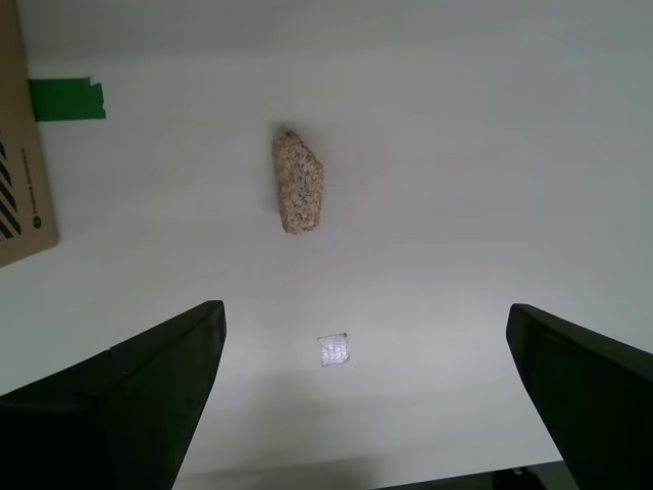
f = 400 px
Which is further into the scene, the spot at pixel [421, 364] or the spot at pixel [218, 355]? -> spot at pixel [421, 364]
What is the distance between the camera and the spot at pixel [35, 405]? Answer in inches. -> 1.9
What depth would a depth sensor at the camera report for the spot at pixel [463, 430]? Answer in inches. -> 14.0
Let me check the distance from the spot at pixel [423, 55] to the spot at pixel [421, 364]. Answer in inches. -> 9.5
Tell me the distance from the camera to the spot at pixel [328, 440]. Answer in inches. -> 13.3
